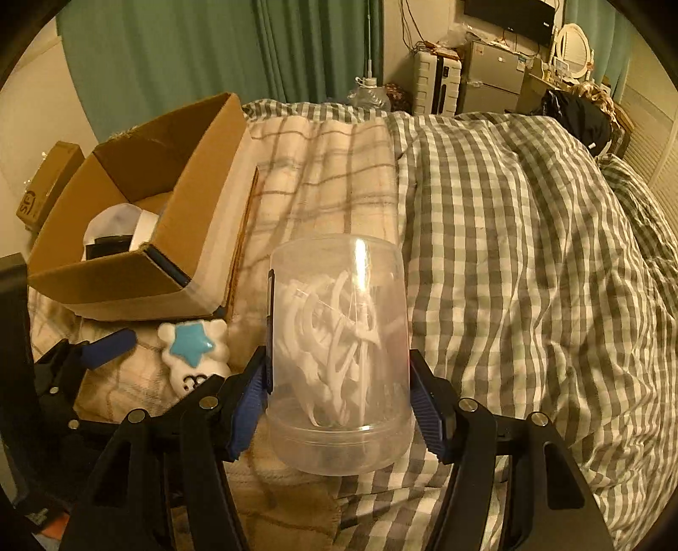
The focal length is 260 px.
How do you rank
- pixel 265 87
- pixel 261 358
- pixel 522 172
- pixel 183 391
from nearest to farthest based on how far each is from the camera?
1. pixel 261 358
2. pixel 183 391
3. pixel 522 172
4. pixel 265 87

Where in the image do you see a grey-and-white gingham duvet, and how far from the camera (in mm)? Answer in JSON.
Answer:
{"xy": [529, 254], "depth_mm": 171}

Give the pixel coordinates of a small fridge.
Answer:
[491, 76]

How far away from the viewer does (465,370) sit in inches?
5.91

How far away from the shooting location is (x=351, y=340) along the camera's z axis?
0.090 metres

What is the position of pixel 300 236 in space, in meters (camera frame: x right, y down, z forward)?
(-0.031, -0.039, 0.207)

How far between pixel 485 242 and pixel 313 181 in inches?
6.70

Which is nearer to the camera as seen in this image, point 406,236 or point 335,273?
point 335,273

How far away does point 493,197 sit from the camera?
18.8 centimetres

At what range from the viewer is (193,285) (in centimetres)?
14.5

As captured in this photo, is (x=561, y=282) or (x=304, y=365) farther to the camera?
(x=561, y=282)

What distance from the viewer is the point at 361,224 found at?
19.7 centimetres

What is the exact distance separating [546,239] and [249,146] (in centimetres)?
29.1

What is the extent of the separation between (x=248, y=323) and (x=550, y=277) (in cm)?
23.7

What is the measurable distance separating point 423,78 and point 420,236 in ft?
5.288

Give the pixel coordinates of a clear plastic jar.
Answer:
[339,339]

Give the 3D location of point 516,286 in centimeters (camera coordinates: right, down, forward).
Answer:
(13.1, 0.1, 16.1)

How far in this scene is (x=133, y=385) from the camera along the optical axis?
0.159 metres

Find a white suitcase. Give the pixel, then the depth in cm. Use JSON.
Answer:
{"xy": [436, 85], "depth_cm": 116.8}

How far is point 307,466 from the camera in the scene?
85 millimetres

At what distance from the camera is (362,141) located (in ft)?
0.868
